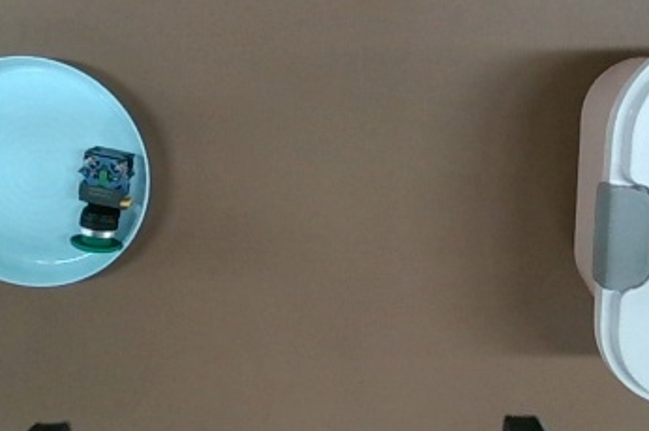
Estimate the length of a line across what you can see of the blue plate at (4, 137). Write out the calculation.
True span ~ 18.3 cm
Edges: (30, 57), (30, 285)
Span in pixels = 285 - 57 = 228 px
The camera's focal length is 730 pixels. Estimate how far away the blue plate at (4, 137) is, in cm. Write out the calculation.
Distance = focal length * true span / span in pixels = 730 * 18.3 / 228 = 58.6 cm
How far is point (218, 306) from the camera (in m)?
0.606
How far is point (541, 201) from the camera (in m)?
0.588
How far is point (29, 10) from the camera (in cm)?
55.6
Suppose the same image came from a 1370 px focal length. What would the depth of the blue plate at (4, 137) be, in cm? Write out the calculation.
Distance = focal length * true span / span in pixels = 1370 * 18.3 / 228 = 110.0 cm
